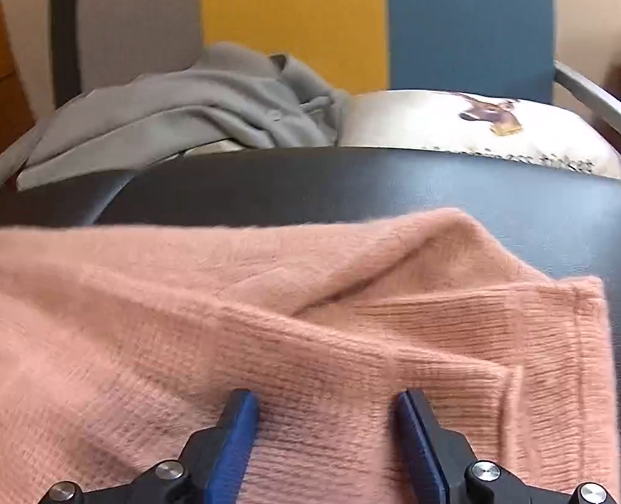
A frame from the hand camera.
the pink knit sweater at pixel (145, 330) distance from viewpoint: 12cm
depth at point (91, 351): 12cm
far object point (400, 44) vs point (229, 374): Point (400, 44)
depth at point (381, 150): 28cm
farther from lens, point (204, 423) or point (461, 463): Point (204, 423)
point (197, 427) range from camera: 10cm
